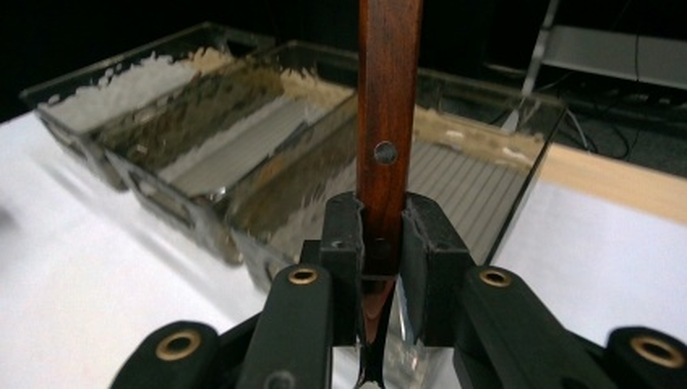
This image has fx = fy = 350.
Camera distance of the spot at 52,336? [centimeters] 26.3
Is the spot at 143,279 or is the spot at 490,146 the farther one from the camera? spot at 490,146
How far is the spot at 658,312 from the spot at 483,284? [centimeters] 26.6
